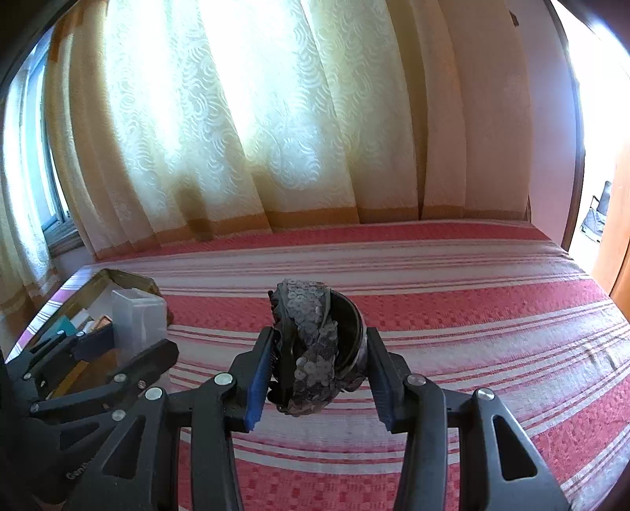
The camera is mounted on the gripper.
**Question:** Of the sequined clip and the surface at 211,125, which sits deeper in the scene?
**Answer:** It would be the surface at 211,125.

